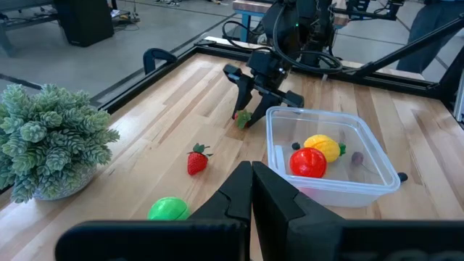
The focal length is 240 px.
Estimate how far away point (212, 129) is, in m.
0.466
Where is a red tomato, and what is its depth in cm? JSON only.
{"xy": [308, 162], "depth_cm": 34.4}
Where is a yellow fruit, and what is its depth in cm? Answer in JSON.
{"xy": [320, 141], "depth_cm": 38.6}
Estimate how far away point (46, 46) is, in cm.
301.4
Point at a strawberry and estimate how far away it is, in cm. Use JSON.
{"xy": [197, 163], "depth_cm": 36.5}
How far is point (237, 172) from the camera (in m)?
0.091
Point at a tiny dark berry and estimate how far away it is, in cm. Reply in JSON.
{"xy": [357, 156], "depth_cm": 38.8}
